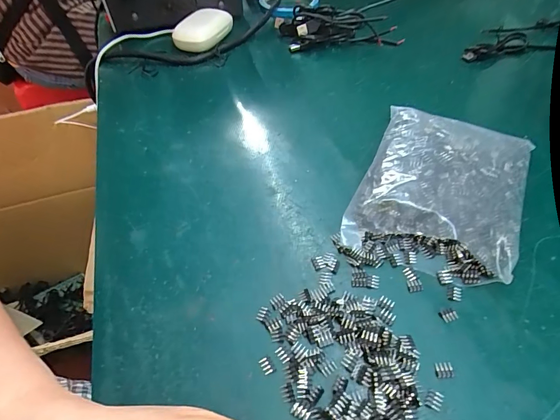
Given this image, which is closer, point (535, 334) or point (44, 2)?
point (535, 334)

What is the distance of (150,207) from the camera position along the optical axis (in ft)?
0.942

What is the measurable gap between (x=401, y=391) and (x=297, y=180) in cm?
17.6

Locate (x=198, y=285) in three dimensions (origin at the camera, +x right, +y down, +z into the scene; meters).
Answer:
(-0.057, 0.052, 0.242)

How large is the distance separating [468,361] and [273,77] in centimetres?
34.8

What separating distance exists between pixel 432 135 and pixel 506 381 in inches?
7.25

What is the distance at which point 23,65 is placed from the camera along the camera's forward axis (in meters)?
0.803

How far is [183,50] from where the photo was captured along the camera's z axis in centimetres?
45.1

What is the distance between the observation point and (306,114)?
36.8 cm

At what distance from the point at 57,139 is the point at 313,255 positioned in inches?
23.81

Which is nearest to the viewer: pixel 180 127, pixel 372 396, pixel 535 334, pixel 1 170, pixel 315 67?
pixel 372 396

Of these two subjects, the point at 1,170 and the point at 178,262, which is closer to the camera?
the point at 178,262

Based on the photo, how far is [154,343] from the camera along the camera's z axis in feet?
0.711

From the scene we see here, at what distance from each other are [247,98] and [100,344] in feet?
0.927

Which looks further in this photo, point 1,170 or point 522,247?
point 1,170

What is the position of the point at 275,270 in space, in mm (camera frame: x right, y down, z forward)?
(-3, 43, 249)

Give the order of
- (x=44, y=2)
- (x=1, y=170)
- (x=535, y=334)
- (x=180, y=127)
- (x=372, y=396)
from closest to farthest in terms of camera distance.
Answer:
(x=372, y=396) < (x=535, y=334) < (x=180, y=127) < (x=1, y=170) < (x=44, y=2)

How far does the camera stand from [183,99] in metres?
0.393

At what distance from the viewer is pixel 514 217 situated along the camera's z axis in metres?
0.250

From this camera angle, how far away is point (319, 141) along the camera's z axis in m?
0.339

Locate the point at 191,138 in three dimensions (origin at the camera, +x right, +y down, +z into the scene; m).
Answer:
(-0.088, -0.070, 0.346)

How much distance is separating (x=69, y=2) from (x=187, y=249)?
815 mm

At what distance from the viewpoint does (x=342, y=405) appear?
189 millimetres
